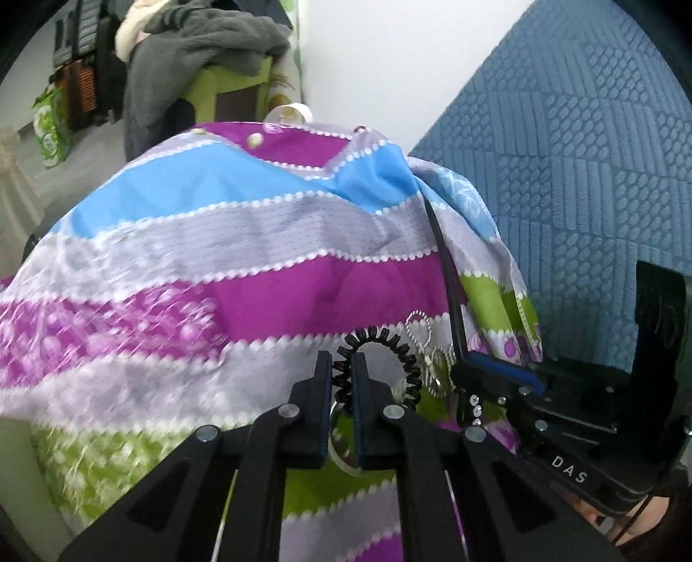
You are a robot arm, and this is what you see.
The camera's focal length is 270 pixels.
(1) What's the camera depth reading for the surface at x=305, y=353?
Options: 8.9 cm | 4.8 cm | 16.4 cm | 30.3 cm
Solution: 16.4 cm
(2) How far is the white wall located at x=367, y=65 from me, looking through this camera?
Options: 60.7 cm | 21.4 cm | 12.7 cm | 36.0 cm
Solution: 36.0 cm
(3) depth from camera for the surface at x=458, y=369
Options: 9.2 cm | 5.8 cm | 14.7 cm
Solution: 14.7 cm
